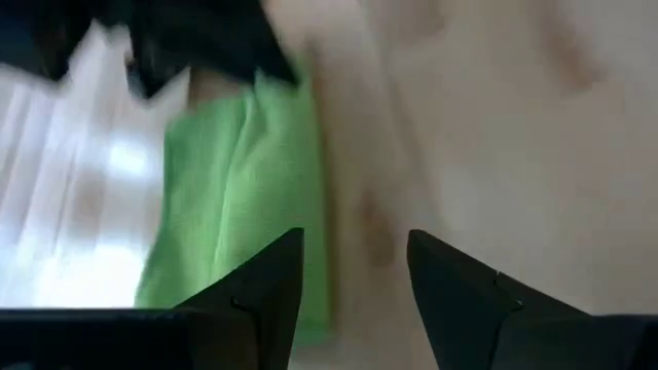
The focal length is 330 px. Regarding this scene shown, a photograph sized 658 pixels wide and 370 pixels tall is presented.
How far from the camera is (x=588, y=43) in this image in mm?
145

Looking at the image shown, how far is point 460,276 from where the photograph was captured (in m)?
0.073

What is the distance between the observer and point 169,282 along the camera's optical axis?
18.3 centimetres

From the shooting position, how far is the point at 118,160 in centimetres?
25.3

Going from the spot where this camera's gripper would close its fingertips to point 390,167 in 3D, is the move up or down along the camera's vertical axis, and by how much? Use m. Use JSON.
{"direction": "up", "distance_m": 0.029}

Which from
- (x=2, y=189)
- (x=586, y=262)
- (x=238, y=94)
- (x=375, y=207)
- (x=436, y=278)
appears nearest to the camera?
(x=436, y=278)

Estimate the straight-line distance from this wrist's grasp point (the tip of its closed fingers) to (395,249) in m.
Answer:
0.042

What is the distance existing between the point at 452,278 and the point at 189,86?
0.238 metres

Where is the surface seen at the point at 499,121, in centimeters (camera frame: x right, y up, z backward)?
(7.5, 3.0, -14.8)

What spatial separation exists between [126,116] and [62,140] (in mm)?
84

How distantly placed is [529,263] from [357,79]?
0.412 ft

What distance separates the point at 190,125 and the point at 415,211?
0.154m

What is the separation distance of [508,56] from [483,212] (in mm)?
79

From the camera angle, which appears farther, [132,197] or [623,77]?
[132,197]

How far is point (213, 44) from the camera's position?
17.2cm

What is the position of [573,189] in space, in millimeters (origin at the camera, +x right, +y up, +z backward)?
(93, -1, -127)

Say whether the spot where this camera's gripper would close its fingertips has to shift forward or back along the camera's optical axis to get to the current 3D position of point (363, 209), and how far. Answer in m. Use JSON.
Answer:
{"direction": "forward", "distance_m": 0.050}

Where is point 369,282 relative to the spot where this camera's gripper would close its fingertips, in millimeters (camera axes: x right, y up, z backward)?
(6, -22, -37)

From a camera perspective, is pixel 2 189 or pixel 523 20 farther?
pixel 2 189

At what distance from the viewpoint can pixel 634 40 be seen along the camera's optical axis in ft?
0.452

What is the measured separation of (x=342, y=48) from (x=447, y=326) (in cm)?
17.0

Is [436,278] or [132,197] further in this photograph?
[132,197]

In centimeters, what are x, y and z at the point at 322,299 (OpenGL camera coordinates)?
(-0.4, -4.9, -14.7)

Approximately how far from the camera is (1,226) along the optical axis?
0.287 m

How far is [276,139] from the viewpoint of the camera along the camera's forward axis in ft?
0.569

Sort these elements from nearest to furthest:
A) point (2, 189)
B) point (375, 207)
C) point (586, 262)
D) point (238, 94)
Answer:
point (586, 262)
point (375, 207)
point (238, 94)
point (2, 189)

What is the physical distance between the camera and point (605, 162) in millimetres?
126
